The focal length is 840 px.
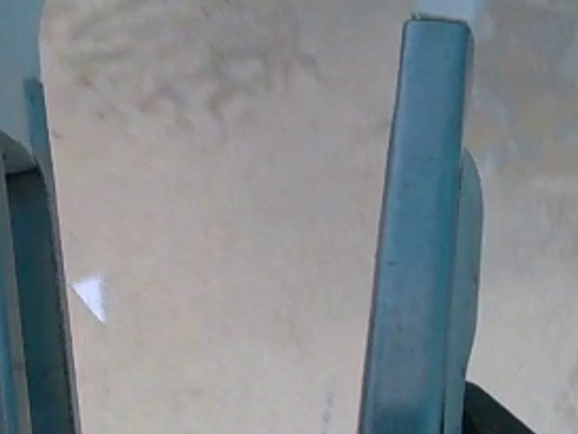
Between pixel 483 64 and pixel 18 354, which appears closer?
pixel 18 354

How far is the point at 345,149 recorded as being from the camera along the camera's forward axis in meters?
0.239

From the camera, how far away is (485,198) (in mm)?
234

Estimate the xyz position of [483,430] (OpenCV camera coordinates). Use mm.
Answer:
(18, 20, 84)

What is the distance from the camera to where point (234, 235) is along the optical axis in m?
0.243

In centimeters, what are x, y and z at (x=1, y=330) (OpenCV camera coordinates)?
(-2.7, 1.1, 7.8)

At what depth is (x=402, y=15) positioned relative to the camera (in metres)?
0.238

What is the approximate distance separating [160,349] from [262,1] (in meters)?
0.107

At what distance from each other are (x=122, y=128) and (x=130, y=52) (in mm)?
24

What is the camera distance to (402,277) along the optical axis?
0.082m

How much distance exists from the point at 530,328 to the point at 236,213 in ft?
0.279

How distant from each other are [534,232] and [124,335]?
0.119m

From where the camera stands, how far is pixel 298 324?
0.240 meters

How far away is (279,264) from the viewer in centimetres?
24.1

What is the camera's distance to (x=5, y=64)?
8.7 centimetres

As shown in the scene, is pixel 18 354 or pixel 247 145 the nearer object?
pixel 18 354

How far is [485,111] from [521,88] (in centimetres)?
1.1

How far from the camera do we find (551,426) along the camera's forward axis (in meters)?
0.232

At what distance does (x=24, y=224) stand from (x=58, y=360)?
0.049 feet

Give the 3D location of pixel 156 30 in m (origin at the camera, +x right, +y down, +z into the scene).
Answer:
(-0.040, -0.056, 0.247)
